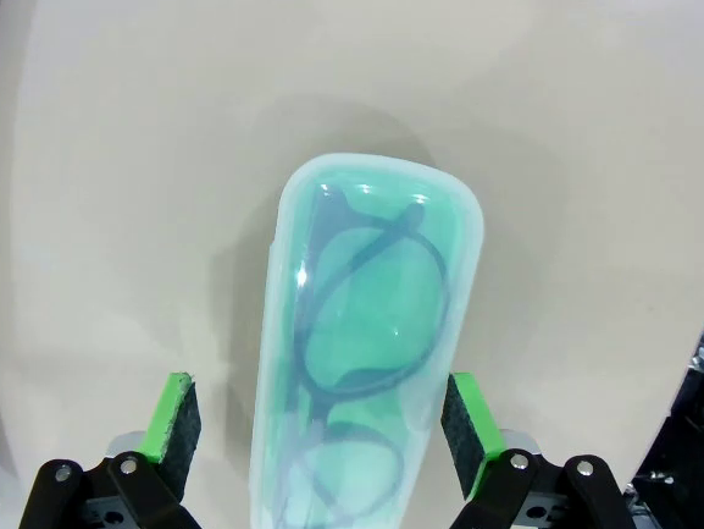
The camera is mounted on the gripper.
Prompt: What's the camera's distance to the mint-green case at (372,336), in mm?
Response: Roughly 137 millimetres from the viewpoint.

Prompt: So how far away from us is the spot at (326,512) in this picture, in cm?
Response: Around 15.9 centimetres.

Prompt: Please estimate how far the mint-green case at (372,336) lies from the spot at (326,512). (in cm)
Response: Best guess: 8.2 centimetres.

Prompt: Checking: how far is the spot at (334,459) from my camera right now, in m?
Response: Roughly 0.150 metres from the viewpoint.

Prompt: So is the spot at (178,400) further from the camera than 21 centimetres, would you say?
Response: No.

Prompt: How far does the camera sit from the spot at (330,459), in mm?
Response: Maybe 150 millimetres.

